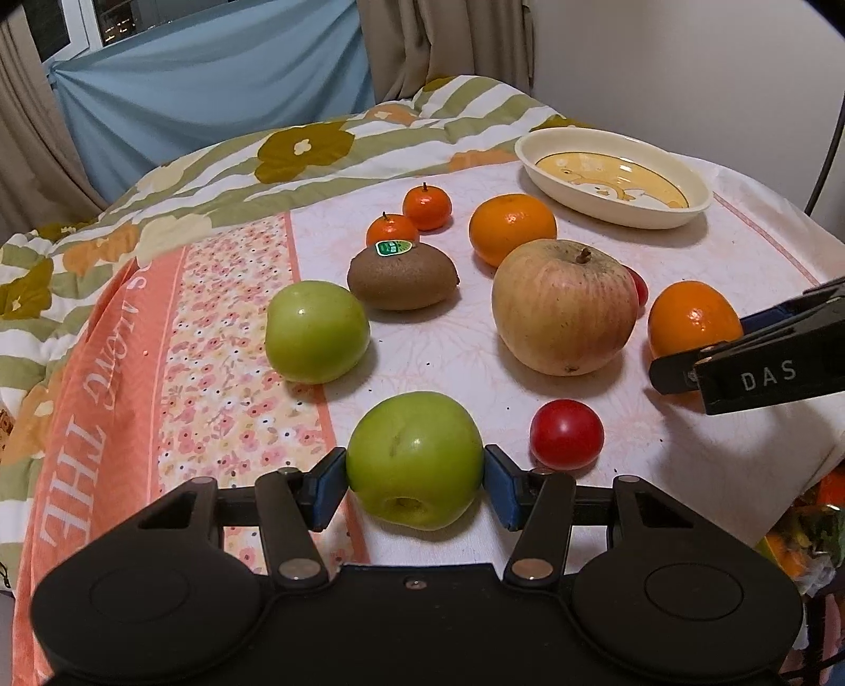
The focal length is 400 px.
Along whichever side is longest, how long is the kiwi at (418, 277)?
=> approx. 0.065 meters
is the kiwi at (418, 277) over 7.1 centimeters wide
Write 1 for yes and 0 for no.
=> 0
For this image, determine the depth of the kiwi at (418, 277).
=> approx. 0.218 meters
